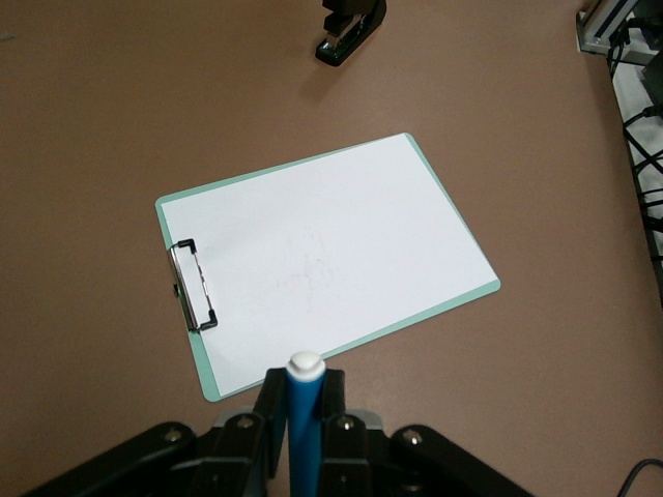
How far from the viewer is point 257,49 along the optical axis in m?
0.547

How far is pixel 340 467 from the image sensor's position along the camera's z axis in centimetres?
9.3

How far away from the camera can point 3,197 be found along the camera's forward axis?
1.356 feet

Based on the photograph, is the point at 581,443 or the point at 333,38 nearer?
the point at 581,443

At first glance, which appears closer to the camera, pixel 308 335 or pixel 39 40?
pixel 308 335

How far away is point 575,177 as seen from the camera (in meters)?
0.496

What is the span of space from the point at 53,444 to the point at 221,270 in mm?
193

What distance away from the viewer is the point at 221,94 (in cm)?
50.4

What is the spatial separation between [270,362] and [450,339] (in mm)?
172

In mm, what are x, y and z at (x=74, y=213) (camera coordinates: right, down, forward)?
(-270, -38, 412)

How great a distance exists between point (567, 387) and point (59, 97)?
2.114 feet

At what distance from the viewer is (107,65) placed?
510 millimetres

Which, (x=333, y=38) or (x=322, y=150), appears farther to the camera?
(x=333, y=38)

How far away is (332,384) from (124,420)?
271mm

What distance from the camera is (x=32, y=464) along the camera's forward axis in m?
0.312

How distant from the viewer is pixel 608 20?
1.996ft

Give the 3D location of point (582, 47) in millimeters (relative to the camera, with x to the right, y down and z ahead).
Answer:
(385, -315, 615)

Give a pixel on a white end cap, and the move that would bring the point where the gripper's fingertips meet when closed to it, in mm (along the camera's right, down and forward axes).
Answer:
[306, 364], offset (0, -17, -15)
